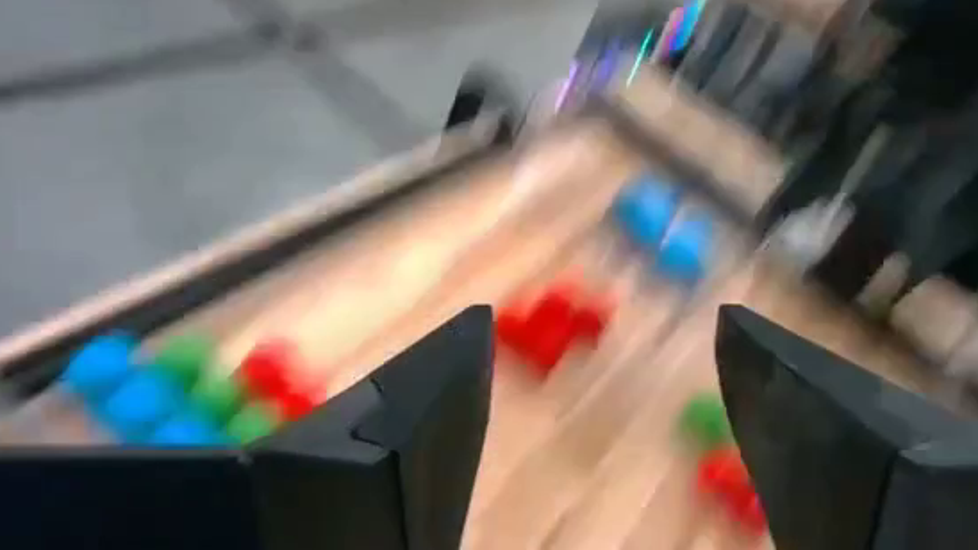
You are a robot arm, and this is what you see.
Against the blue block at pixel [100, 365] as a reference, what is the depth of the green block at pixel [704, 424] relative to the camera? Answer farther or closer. Farther
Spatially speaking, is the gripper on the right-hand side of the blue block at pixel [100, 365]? Yep
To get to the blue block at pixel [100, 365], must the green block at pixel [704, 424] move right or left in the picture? Left
